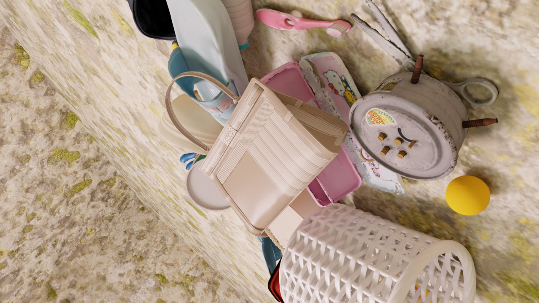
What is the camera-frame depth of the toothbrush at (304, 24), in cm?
41.5
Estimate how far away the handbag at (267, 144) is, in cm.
45.7
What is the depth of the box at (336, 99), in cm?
46.9
